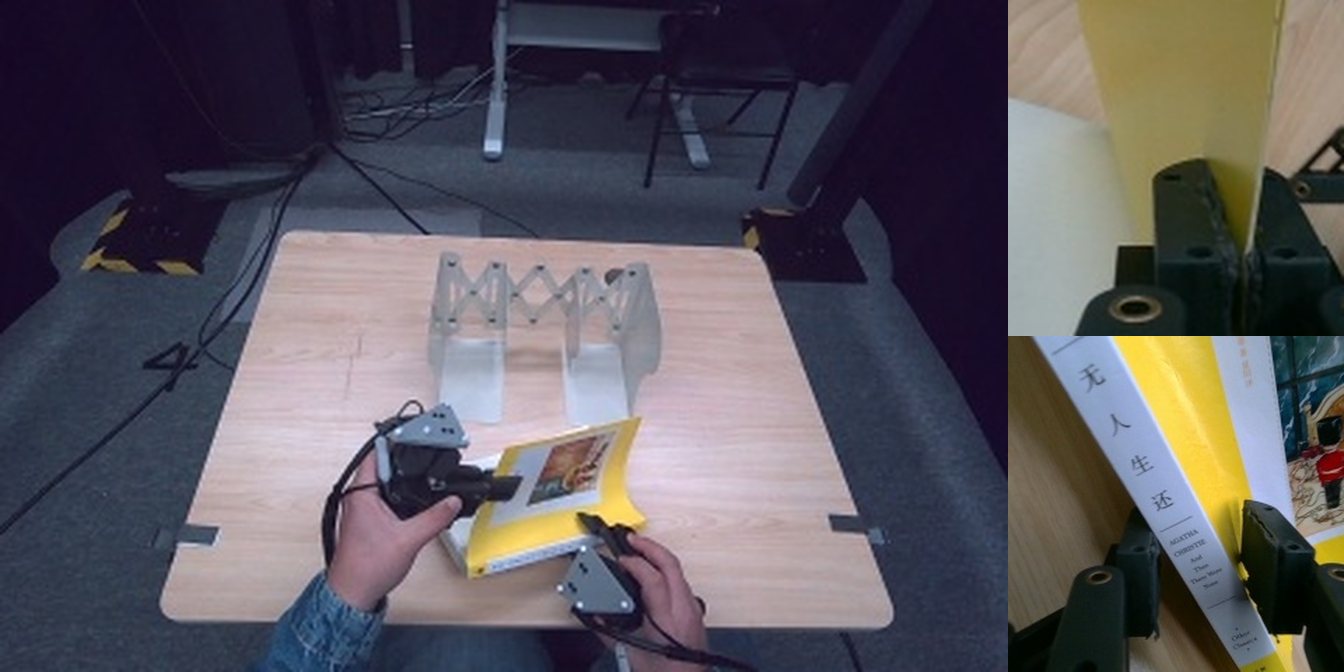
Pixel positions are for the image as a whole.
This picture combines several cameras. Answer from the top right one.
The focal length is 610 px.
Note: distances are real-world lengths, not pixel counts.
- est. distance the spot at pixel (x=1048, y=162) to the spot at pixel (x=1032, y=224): 1.5 in.
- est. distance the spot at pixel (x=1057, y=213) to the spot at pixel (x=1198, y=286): 7.6 in.
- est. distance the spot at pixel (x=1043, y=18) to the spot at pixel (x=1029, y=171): 4.6 in.
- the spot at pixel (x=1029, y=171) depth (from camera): 11.0 in.
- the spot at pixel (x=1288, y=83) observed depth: 15.6 in.
